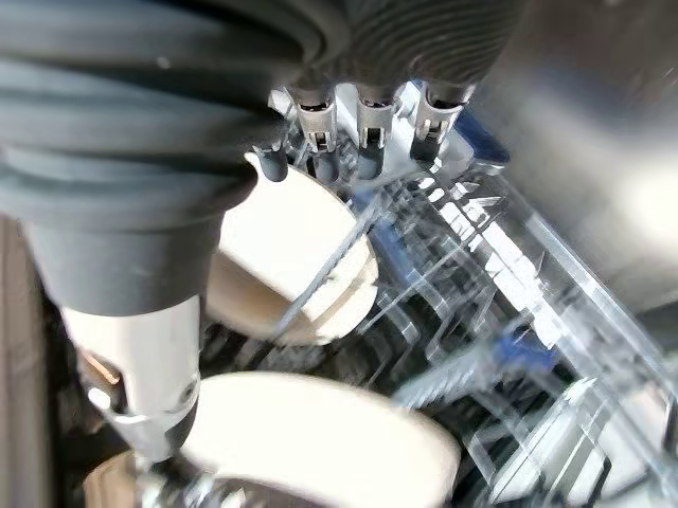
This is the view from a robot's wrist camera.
Tell me the distance from the camera to the point at (101, 385).
[A] 0.08 m
[B] 0.16 m
A

please estimate depth for the point at (121, 383)
[A] 0.17 m
[B] 0.08 m
B

From the camera, how far is the point at (110, 168)?
[A] 0.10 m
[B] 0.01 m
[C] 0.03 m
[D] 0.05 m
D

Camera distance of the point at (57, 261)?
[A] 0.04 m
[B] 0.06 m
[C] 0.09 m
B

